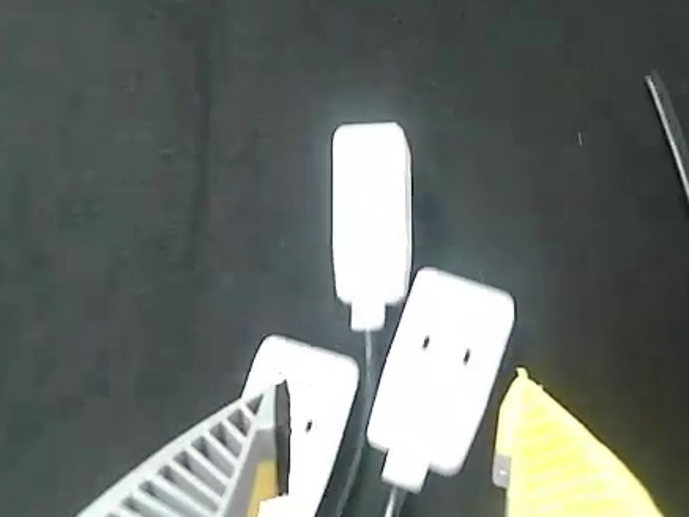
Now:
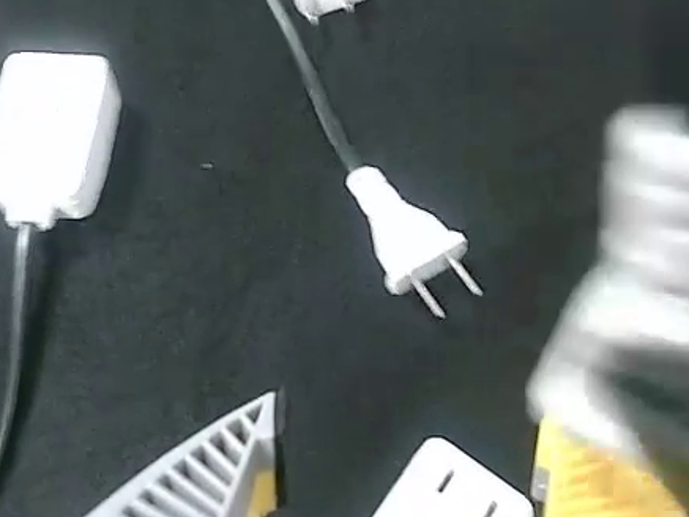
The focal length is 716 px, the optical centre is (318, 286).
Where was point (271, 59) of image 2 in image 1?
out of view
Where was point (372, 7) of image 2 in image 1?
out of view
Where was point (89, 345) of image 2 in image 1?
out of view
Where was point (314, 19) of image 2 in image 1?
out of view
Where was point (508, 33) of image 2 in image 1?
out of view
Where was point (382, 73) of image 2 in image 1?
out of view
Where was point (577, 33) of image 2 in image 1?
out of view
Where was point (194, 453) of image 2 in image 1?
on the gripper
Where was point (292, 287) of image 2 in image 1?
out of view
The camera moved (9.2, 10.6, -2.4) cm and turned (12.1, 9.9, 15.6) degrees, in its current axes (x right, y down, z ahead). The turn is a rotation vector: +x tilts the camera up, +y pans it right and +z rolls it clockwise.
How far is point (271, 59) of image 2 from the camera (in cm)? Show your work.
Match in image 1: out of view, so can't triangulate
Depth ≈ 24.6 cm
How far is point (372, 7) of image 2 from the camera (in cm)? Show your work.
Match in image 1: out of view, so can't triangulate
Depth ≈ 25.7 cm
